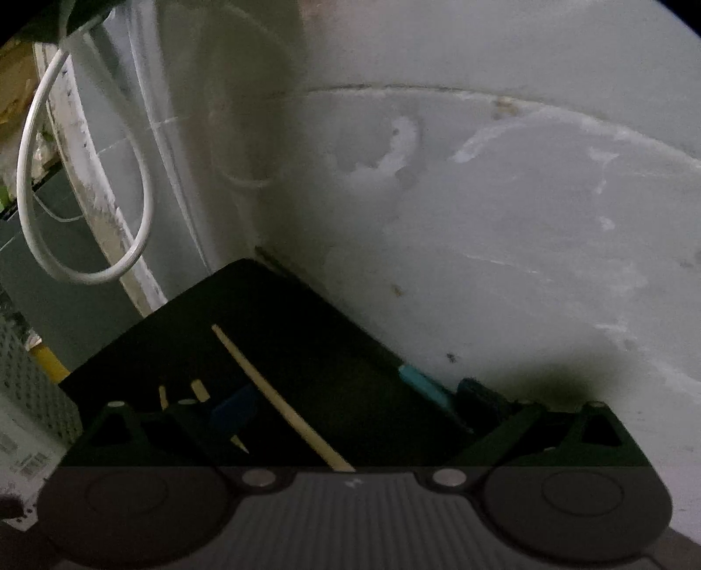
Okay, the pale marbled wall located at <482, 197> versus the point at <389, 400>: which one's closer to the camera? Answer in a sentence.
Of the pale marbled wall located at <482, 197> and the point at <389, 400>, the camera is closer to the pale marbled wall located at <482, 197>.
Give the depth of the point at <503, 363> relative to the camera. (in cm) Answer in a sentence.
The distance from the camera to the point at <503, 363> is 12.4 cm.
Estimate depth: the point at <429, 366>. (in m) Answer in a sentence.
Seen from the camera, the point at <429, 366> lies at a depth of 0.167 m.
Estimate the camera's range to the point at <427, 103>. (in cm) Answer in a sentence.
In this image, the depth of the point at <427, 103> is roughly 8.8 cm.
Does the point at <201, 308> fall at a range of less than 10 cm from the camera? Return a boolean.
False
